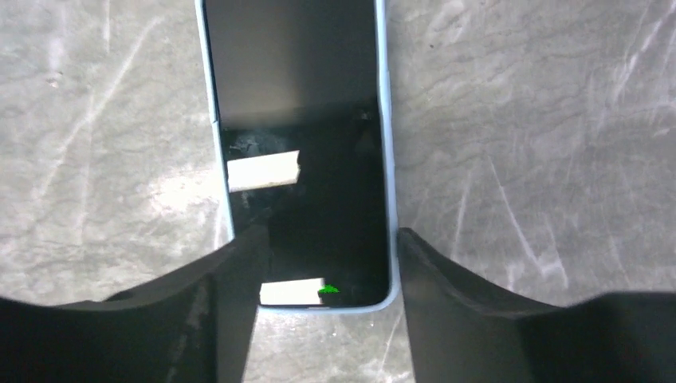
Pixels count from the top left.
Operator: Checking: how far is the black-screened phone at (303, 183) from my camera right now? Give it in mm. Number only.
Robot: 152
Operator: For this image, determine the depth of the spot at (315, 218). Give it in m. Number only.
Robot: 0.153
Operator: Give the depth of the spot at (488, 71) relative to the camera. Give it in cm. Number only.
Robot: 14.1
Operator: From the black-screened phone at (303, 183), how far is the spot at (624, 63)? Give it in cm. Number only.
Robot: 13.7
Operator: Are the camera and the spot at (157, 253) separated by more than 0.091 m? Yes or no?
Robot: yes
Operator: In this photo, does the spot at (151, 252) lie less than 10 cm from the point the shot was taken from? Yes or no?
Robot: no
